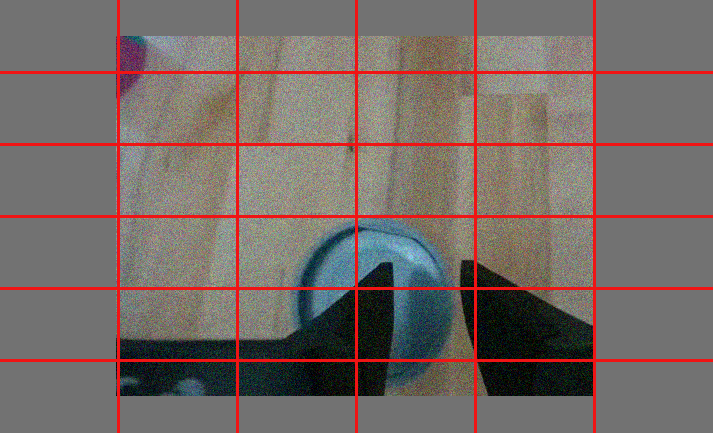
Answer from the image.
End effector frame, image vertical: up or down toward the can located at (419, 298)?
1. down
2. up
1

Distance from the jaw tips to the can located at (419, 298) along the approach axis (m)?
0.011 metres

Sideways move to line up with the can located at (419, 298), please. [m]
0.001 metres to the left

